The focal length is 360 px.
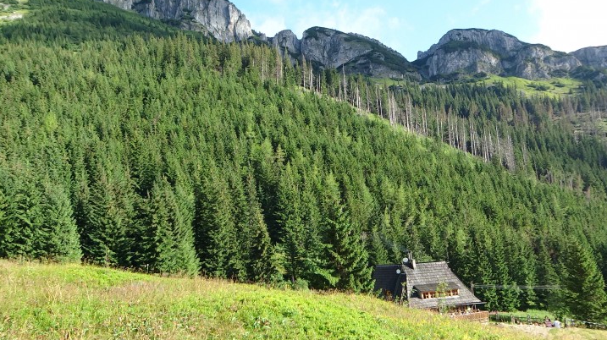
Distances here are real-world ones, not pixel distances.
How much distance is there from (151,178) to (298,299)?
67712 millimetres

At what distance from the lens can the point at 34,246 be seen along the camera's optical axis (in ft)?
119

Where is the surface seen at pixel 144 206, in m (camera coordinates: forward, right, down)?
(46.18, -20.61, 4.79)

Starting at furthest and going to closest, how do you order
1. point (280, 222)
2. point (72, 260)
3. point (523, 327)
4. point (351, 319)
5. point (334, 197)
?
point (280, 222)
point (334, 197)
point (72, 260)
point (523, 327)
point (351, 319)

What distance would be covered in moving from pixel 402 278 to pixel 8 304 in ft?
148

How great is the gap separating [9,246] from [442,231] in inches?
2823

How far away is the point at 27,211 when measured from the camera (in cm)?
3727

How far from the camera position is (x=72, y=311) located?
955 centimetres

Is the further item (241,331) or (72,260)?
(72,260)

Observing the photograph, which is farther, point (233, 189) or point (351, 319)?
point (233, 189)

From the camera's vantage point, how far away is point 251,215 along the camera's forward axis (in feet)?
185

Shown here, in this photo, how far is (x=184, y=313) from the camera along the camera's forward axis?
10.8m

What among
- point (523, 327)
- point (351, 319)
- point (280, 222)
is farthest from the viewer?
point (280, 222)

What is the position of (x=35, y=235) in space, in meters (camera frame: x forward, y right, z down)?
(36.58, -27.81, 6.84)

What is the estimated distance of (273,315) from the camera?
1156cm

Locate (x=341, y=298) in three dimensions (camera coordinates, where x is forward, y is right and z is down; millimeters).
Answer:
(18056, 1862, 6382)

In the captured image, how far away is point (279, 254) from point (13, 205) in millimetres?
31216

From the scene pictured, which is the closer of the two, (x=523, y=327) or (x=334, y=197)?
(x=523, y=327)

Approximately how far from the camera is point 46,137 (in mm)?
75439

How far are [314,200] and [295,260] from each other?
75.1 feet

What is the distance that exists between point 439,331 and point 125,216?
4345 centimetres

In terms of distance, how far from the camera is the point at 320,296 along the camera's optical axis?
18.1 m

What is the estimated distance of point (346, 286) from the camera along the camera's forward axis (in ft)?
127
